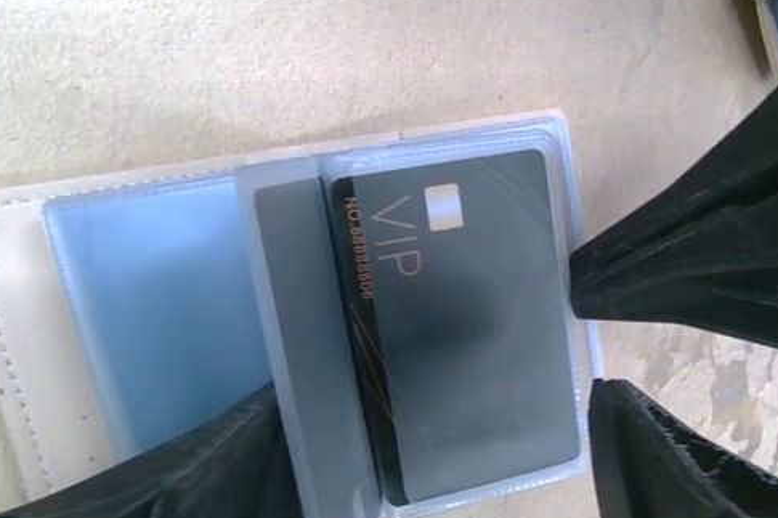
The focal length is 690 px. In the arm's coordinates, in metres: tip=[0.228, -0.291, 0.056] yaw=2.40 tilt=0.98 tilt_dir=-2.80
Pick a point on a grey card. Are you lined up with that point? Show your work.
Grey card: pixel (454, 217)
Spot straight below the gripper: (395, 372)
Error right in the image ~ 0.014 m
Error up in the image ~ 0.038 m
Image right, in the arm's axes = (cos(yaw), sin(yaw)) = (cos(2.40), sin(2.40)) = (-0.737, 0.675)
Image up, in the arm's axes = (-sin(yaw), cos(yaw)) = (-0.675, -0.737)
Move = error right * image right + error up * image up = 0.014 * (-0.737, 0.675) + 0.038 * (-0.675, -0.737) = (-0.036, -0.019) m
New position = tip + move = (0.228, -0.291) + (-0.036, -0.019) = (0.192, -0.310) m
Distance to move = sqrt((-0.036)**2 + (-0.019)**2) = 0.041 m
Lined up (within 0.02 m)? 0.041 >= 0.02, so no
